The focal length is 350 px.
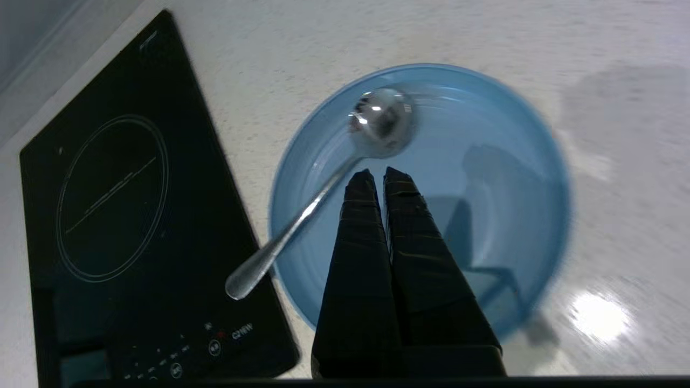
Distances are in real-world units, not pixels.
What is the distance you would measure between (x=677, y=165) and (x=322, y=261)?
22.3cm

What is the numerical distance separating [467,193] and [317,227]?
0.113 meters

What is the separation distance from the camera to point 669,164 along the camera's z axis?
0.627 ft

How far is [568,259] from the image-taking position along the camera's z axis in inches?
8.03

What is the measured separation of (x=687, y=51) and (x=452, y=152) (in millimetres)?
138

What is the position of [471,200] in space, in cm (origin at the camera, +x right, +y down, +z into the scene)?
(8.4, 0.1, 23.0)

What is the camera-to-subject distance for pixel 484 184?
0.227 m

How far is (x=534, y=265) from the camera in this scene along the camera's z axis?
0.664 ft

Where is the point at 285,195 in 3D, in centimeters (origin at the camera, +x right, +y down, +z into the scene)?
(-4.6, -0.2, 27.8)

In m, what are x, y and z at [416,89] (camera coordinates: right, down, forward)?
(0.054, -0.080, 0.256)

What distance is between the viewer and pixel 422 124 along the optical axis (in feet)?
0.827

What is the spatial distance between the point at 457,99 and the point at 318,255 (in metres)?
0.151

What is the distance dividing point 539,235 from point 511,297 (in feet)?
0.132

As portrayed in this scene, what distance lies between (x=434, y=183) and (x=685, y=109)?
142 mm

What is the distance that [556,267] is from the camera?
19.2cm

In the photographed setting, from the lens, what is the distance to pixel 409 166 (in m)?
0.252

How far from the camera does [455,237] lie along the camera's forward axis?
23.0cm

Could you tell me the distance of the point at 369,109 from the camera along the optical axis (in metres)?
0.246

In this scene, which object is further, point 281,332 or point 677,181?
point 281,332
